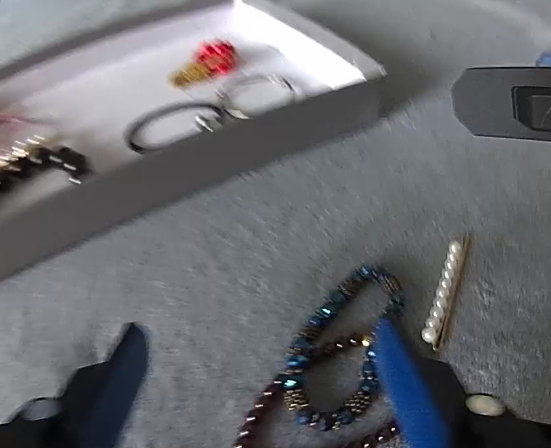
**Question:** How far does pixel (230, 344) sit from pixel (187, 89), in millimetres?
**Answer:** Roughly 189 millimetres.

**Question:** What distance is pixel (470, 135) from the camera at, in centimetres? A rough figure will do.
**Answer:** Roughly 24 centimetres.

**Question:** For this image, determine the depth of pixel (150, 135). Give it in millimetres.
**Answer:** Roughly 235 millimetres.

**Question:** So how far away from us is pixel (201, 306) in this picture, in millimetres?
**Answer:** Roughly 161 millimetres.

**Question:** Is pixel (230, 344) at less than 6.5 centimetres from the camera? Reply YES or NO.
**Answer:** NO.

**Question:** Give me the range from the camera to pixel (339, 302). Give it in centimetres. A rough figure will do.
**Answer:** Roughly 16 centimetres.

